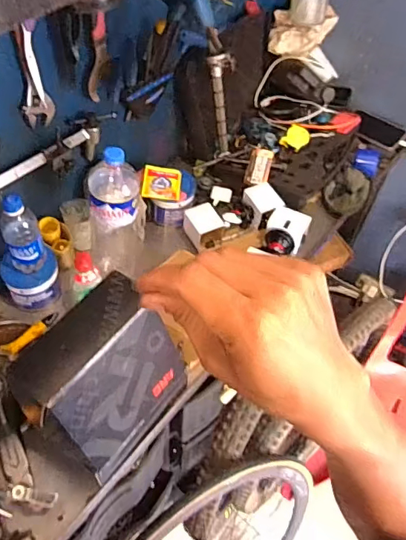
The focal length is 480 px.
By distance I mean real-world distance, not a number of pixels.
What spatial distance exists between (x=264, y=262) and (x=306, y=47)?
1.106m

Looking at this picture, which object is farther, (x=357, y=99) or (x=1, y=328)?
(x=357, y=99)

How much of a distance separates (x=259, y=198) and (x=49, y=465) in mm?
650

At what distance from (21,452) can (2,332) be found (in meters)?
0.220

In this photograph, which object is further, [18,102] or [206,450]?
[206,450]

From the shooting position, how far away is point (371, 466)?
336 millimetres

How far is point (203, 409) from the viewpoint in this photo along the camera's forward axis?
3.186 feet

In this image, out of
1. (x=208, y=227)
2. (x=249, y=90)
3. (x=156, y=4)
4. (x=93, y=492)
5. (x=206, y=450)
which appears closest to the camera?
(x=93, y=492)

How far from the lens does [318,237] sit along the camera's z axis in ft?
3.503

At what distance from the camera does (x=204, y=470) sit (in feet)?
3.402

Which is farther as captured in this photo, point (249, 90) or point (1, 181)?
point (249, 90)

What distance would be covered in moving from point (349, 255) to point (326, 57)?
0.593 m

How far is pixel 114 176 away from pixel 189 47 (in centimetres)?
35.6

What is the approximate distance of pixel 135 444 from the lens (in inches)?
29.16

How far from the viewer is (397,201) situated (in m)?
1.395

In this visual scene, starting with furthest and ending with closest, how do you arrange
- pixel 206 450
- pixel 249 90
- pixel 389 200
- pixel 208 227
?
pixel 389 200
pixel 249 90
pixel 206 450
pixel 208 227

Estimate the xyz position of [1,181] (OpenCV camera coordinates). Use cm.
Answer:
(-33.1, -14.6, 74.5)

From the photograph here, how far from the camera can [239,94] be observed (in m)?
1.210

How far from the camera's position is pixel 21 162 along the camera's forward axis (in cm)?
77.4

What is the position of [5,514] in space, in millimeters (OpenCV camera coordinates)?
(-290, 357, 685)

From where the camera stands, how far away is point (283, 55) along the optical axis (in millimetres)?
1241

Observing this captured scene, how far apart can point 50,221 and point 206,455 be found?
614mm

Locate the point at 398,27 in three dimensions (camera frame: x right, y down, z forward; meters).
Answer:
(0.464, -0.587, 1.183)
